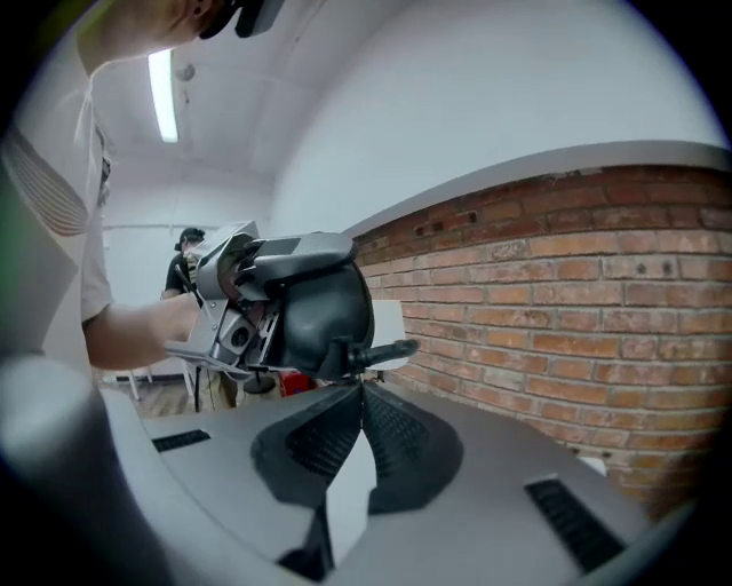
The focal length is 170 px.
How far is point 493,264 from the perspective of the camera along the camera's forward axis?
406 millimetres

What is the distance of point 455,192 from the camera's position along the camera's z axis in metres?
0.41

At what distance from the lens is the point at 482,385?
41.6 centimetres

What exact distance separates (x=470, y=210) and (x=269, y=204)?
2.84 metres

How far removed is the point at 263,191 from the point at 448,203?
9.313ft

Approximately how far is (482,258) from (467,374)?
34.9 cm

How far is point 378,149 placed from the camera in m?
0.52

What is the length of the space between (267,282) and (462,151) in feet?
1.61

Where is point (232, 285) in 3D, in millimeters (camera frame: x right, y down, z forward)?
(-113, -9, 126)

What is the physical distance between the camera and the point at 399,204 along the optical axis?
0.49m

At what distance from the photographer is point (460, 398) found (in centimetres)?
46.2

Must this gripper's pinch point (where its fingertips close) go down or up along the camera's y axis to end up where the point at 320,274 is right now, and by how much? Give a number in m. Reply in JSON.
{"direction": "up", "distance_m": 0.069}

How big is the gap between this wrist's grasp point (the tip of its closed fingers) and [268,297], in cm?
10.6

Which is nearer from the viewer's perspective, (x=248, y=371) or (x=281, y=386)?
(x=248, y=371)

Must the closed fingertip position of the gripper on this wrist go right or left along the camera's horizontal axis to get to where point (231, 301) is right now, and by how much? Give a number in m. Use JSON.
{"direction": "left", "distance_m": 0.105}

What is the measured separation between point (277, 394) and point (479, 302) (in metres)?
2.14

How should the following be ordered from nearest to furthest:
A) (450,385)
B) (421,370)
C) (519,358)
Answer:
(519,358), (450,385), (421,370)

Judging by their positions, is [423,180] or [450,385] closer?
[423,180]

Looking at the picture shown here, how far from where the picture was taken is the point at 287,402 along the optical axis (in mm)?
75

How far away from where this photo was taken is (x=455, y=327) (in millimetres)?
494

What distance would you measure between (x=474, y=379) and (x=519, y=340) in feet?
0.58

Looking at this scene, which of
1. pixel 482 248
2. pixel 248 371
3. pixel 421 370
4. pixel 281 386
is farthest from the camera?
pixel 281 386

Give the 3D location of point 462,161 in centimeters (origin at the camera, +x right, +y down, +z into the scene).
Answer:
(22.9, -31.7, 31.6)

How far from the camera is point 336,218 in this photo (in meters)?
0.75

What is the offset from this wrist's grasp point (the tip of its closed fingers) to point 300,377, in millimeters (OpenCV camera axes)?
(-496, 571, 1108)

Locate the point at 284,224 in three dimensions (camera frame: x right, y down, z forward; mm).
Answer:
(-803, -704, 1544)

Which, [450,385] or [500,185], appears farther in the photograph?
[450,385]
